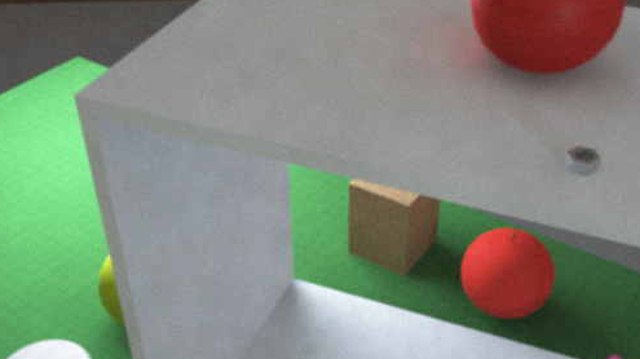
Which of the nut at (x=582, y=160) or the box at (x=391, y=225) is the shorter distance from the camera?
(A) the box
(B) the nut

(B)

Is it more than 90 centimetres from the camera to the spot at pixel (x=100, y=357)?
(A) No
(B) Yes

(A)

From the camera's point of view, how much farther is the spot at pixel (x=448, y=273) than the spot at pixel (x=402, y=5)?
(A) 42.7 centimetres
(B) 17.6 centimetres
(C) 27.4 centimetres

(C)

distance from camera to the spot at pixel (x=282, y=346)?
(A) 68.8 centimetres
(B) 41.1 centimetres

(A)

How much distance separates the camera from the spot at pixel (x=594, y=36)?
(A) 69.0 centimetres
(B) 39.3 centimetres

(B)

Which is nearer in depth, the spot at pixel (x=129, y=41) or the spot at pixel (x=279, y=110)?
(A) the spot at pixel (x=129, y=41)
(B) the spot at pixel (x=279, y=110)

(B)

